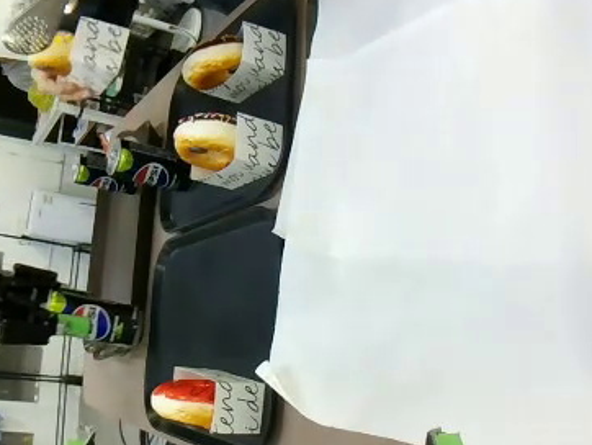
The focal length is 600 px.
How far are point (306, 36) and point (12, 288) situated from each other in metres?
0.403

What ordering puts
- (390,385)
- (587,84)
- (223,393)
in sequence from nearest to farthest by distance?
(587,84)
(390,385)
(223,393)

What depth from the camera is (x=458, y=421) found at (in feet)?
1.147

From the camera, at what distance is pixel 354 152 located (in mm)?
458

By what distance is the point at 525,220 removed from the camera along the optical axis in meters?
0.335

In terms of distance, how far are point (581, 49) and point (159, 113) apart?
637mm

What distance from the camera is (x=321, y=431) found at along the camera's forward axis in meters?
0.487

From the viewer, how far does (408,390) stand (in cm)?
38.8

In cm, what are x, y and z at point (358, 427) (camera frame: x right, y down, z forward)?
(4.7, 14.6, 40.9)

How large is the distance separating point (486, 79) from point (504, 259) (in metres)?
0.119

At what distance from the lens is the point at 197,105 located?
2.408ft

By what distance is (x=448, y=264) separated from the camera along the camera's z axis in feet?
1.261

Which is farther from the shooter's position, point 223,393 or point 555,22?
point 223,393

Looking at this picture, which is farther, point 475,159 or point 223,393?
point 223,393

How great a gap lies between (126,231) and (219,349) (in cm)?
32.2

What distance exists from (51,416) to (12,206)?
1369mm

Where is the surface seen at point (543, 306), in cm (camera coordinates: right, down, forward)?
(14.1, 4.5, 31.7)

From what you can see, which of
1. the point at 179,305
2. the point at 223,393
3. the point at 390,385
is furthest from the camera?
the point at 179,305

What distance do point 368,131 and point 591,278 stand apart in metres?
0.211

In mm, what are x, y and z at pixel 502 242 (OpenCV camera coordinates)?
(125, 10, 347)

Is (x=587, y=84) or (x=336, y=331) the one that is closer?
(x=587, y=84)

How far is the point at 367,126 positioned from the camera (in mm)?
452

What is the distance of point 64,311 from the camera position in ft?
2.029
